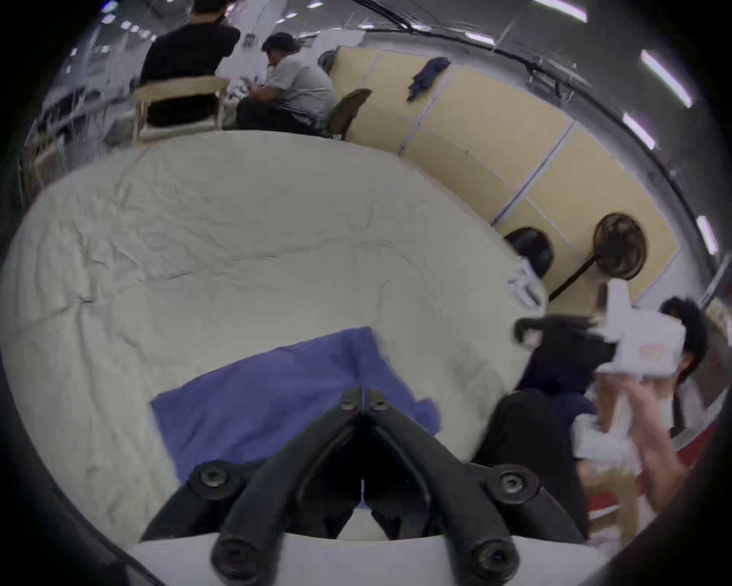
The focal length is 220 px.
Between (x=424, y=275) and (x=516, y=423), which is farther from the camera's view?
(x=424, y=275)

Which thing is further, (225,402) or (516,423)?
(516,423)

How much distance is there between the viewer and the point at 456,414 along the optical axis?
0.277 meters

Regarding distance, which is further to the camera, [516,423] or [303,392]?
[516,423]

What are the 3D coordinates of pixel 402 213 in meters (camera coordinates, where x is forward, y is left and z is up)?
(0.602, -0.107, 0.235)

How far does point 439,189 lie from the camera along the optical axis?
1.012 m

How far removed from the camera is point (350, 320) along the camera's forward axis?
1.024ft

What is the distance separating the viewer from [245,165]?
18.29 inches

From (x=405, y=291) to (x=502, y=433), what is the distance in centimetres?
30.4

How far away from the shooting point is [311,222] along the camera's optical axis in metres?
0.411

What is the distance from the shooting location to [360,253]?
0.412 meters

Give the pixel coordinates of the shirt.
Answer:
[276, 392]

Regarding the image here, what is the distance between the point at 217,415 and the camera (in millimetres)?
167

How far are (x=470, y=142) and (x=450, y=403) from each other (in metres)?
1.607

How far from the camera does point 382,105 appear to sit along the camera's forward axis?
154.2cm

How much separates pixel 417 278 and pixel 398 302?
0.094 m

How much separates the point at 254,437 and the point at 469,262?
64.1 centimetres

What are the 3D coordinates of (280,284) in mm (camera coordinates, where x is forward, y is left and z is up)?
(300, 126, 15)
